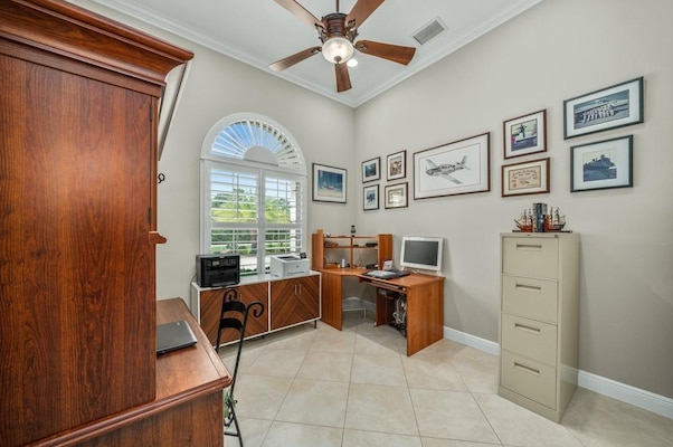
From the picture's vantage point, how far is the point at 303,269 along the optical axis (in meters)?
3.28

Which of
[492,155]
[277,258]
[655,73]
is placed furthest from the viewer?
[277,258]

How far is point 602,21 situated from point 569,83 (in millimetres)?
437

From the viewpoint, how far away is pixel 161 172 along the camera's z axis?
263 centimetres

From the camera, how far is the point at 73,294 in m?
0.65

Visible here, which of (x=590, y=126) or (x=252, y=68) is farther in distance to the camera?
(x=252, y=68)

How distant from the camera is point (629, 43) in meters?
1.90

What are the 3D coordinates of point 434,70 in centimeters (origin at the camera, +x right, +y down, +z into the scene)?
(121, -187, 320)

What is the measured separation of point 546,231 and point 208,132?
3416 mm

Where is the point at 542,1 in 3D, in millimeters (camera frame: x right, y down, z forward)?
(1865, -1996, 2352)

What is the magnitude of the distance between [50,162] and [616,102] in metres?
3.17

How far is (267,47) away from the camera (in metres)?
3.13

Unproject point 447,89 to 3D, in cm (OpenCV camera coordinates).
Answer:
(131, -156, 305)

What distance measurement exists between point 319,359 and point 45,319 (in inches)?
89.7

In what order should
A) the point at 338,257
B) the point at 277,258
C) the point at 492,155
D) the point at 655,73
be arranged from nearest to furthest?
the point at 655,73, the point at 492,155, the point at 277,258, the point at 338,257

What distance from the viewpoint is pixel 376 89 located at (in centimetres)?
388

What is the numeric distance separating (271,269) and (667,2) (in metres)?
4.02

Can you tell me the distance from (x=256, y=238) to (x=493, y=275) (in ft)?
9.00

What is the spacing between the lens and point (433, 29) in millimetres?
2805

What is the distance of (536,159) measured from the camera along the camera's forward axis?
7.68 feet

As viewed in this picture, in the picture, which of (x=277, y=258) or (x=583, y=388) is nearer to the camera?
(x=583, y=388)

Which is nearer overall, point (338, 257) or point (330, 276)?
point (330, 276)

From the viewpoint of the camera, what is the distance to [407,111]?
138 inches
